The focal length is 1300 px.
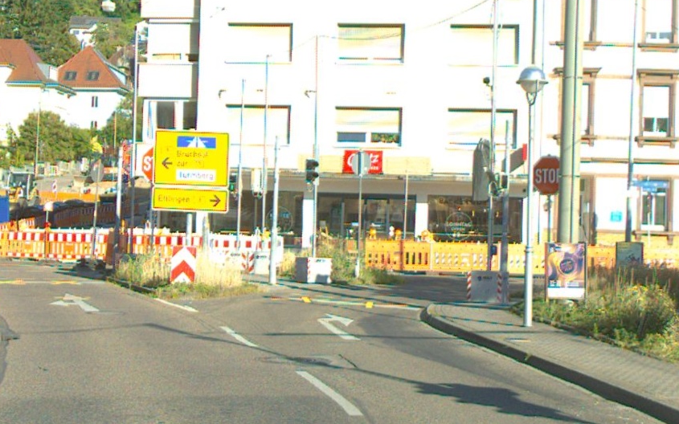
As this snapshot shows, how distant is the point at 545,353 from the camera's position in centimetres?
1533

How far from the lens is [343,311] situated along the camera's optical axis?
76.4 feet

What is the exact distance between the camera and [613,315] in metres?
18.0

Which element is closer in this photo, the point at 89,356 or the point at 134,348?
the point at 89,356

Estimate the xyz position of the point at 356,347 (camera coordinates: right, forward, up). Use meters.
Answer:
(0.20, 16.45, -1.63)

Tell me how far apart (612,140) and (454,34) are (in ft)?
22.7

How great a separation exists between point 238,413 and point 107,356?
4.59 meters

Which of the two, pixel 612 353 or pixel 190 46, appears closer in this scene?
pixel 612 353

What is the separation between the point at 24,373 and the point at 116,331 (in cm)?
521

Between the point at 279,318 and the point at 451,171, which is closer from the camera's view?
the point at 279,318

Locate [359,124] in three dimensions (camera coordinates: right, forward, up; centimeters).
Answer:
(74, 4926, 315)

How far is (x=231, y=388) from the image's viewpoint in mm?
11952

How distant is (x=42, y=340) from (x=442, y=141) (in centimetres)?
3319

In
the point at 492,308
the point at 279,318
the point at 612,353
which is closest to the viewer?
the point at 612,353

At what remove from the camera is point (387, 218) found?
4896 centimetres

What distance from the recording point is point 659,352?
1584 centimetres

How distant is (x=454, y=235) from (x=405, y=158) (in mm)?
3502

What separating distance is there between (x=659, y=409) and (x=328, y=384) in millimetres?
3030

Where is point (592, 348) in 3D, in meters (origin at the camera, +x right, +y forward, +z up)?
(3.12, 16.33, -1.61)

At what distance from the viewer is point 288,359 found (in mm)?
14922

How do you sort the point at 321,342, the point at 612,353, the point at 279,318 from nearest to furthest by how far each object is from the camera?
the point at 612,353
the point at 321,342
the point at 279,318

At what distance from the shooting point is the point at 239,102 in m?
49.5

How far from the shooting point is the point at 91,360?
14332mm
